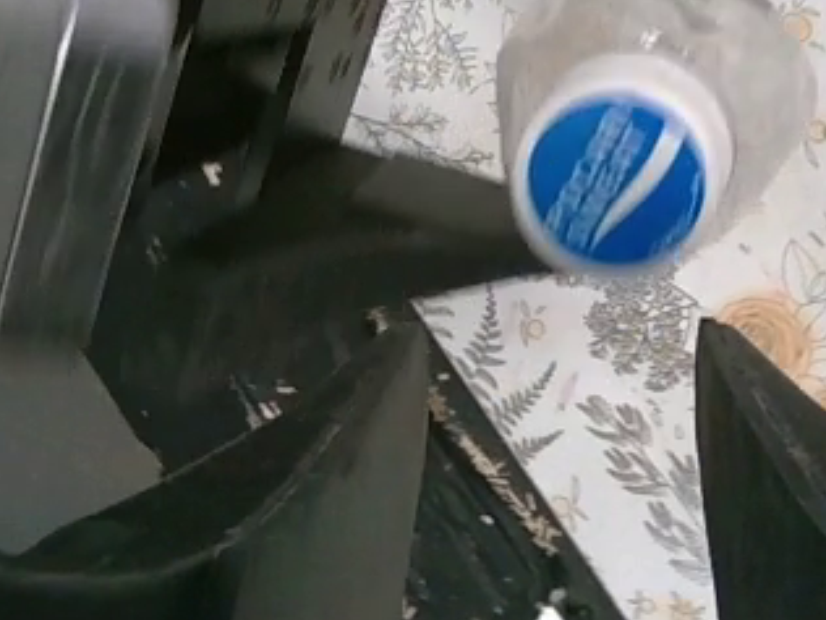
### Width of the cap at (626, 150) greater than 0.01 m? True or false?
True

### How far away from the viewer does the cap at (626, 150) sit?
Looks like 0.141 m.

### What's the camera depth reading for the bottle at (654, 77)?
0.141 m, roughly.

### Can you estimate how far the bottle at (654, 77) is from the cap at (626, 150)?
0.011 m or so.

